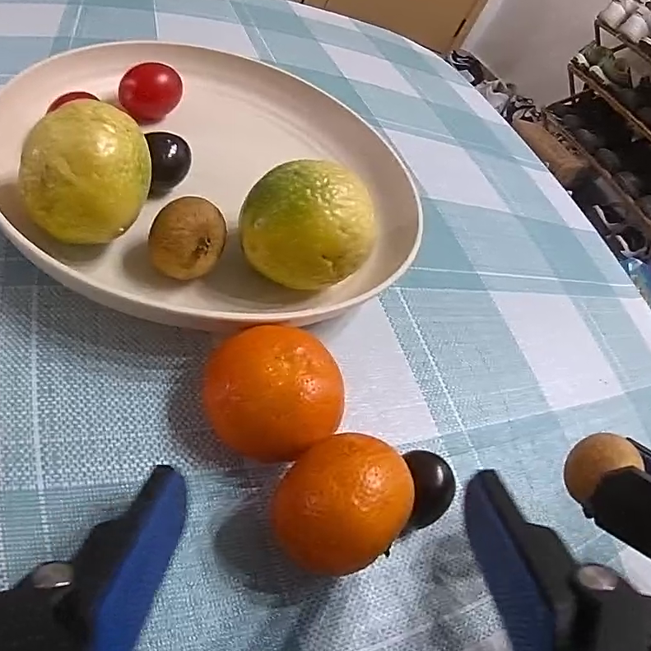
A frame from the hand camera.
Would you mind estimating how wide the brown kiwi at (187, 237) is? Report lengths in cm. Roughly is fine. 3 centimetres
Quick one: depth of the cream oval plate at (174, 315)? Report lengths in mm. 169 millimetres
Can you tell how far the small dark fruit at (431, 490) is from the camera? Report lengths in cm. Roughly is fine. 17 centimetres
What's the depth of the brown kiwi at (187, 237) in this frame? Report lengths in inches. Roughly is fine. 8 inches
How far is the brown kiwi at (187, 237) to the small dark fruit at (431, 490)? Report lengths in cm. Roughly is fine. 13 centimetres
